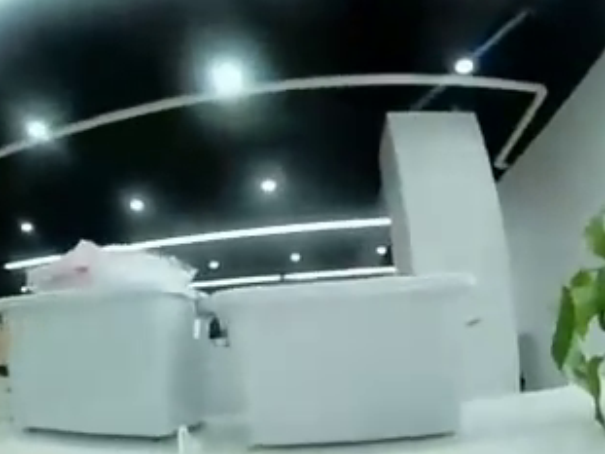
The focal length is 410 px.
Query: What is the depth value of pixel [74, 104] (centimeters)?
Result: About 290.9 centimeters.
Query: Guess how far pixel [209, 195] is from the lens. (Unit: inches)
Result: About 183.2 inches.
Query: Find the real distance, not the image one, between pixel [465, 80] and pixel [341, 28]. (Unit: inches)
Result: About 38.9 inches.
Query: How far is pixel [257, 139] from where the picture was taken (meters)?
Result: About 3.783 meters.
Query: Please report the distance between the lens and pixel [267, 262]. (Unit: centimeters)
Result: About 519.3 centimeters.
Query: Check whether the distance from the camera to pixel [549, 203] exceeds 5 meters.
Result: No.
